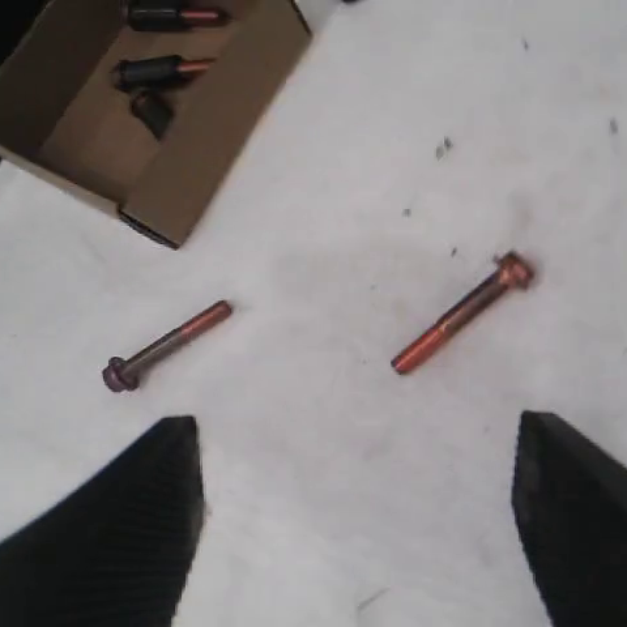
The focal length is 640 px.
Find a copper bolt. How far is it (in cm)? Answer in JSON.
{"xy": [515, 273], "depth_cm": 27.8}
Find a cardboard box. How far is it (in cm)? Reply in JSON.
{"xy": [51, 114], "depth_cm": 41.5}
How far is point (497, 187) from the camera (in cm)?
30.3
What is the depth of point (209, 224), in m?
0.348
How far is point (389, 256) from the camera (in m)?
0.308
